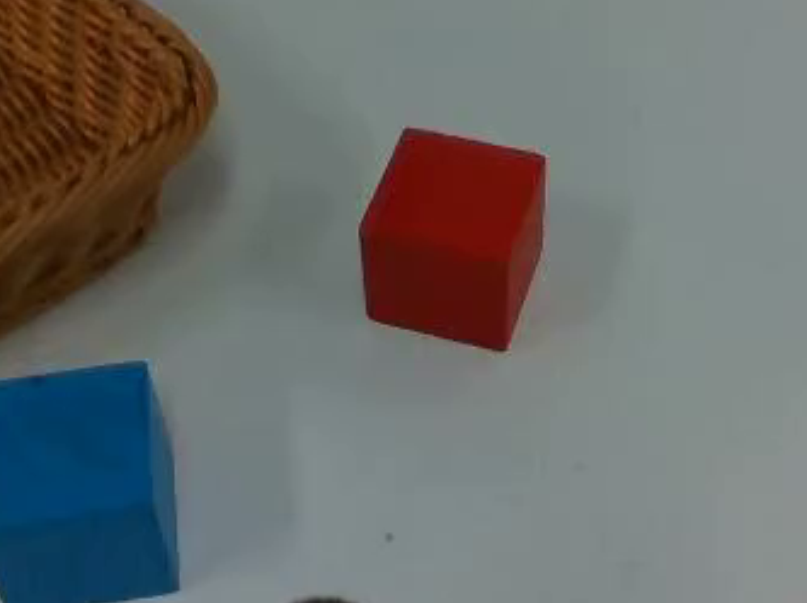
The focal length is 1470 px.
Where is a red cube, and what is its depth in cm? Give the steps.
Position in the image: (454, 236)
Edges: (429, 333), (474, 142)
Size in the image = √((474 - 429)² + (333 - 142)²) = 196 px
True size ≈ 6.5 cm
Depth = focal length · true size / size in the image = 1470 · 6.5 / 196 = 48.8 cm
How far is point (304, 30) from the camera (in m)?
0.600
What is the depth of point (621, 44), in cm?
59.2
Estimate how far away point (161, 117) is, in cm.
47.1
